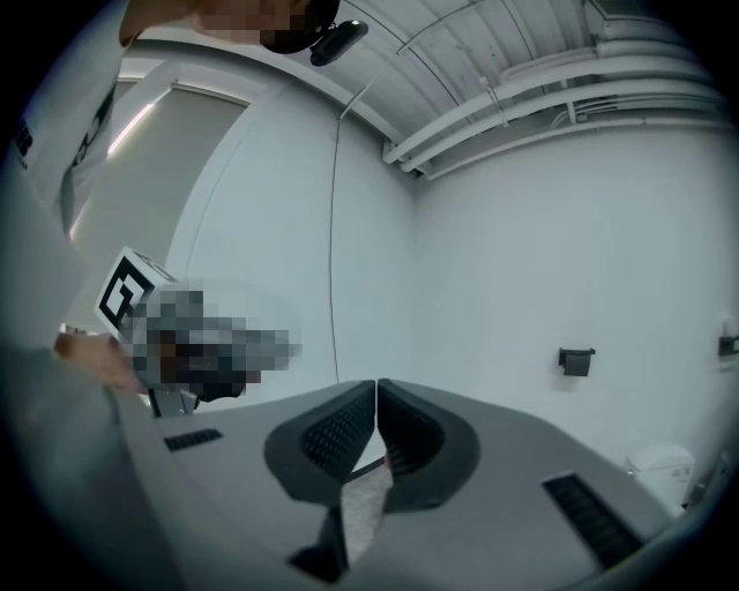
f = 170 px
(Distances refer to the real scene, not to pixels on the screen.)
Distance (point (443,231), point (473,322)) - 74.0 cm.
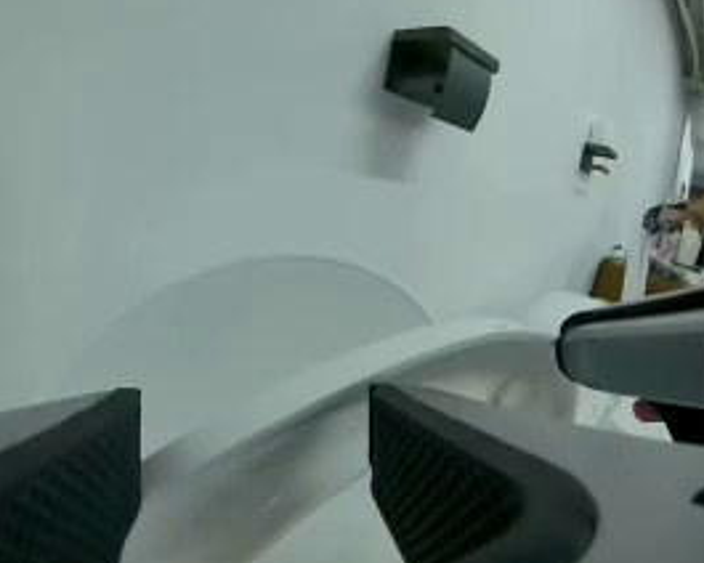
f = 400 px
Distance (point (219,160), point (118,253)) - 16.6 cm.
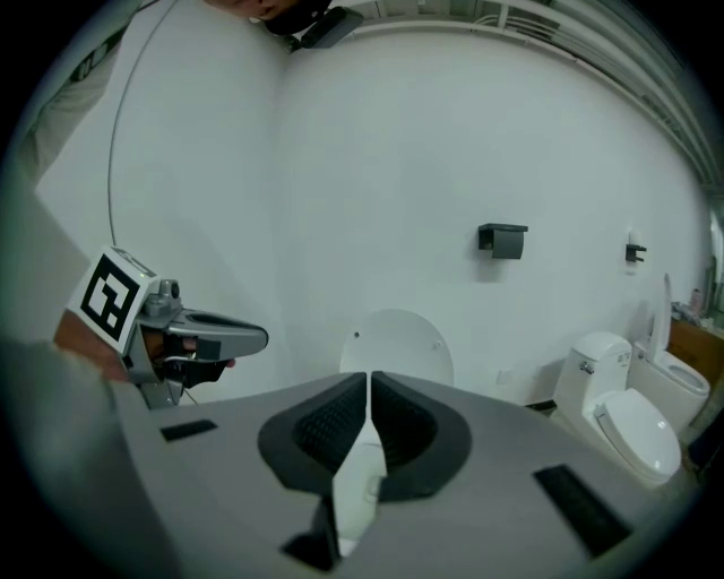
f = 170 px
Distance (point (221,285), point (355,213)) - 65.1 cm.
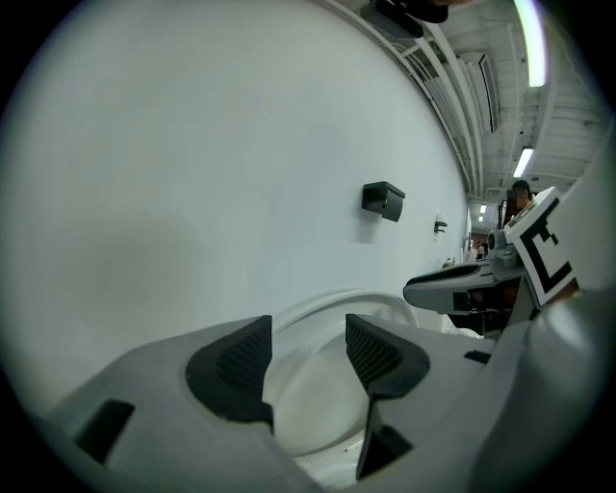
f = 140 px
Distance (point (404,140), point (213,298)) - 121.4 cm.
